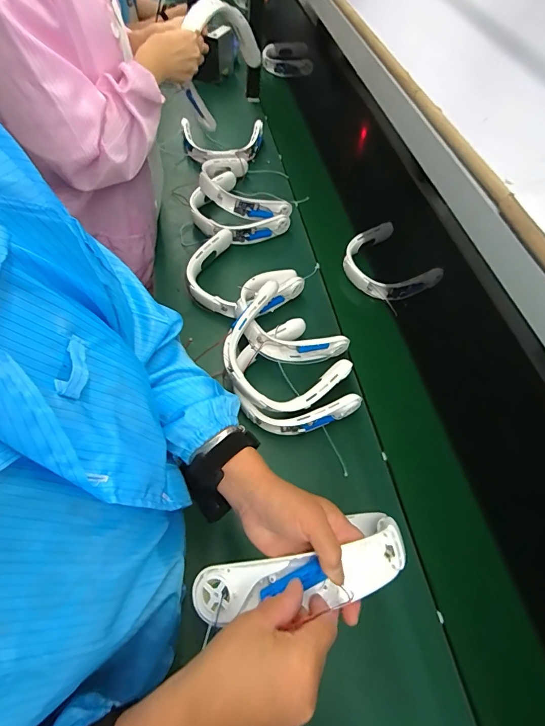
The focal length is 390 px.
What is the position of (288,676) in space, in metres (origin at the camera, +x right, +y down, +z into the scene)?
(0.011, 0.208, 0.257)

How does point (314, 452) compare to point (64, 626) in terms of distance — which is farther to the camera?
point (314, 452)

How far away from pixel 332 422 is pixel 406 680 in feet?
1.241

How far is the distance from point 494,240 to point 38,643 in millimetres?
474

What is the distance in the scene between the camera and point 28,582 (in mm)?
211

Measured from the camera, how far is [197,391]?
410 mm

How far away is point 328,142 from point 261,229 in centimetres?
150.2

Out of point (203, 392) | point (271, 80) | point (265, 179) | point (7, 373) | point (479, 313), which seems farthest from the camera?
point (271, 80)

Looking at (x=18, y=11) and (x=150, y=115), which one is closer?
(x=18, y=11)

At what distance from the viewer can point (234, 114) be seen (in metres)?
1.402

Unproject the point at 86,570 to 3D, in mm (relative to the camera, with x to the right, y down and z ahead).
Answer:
(-117, 131, 244)

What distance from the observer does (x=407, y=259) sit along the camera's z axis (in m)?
1.799

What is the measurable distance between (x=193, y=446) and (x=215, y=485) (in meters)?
0.046

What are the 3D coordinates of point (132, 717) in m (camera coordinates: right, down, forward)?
(-0.094, 0.238, 0.260)

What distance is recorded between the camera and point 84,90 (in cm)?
55.5

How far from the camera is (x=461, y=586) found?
58.8 centimetres

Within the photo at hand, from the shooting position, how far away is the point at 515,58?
583mm

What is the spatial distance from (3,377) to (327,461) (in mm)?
573

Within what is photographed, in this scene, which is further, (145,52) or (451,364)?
(451,364)

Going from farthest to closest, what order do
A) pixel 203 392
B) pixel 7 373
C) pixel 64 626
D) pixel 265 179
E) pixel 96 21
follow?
pixel 265 179 > pixel 96 21 > pixel 203 392 > pixel 64 626 > pixel 7 373

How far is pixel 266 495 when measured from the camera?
34.8 cm

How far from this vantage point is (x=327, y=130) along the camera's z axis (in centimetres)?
214.1

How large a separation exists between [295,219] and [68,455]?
36.38 inches
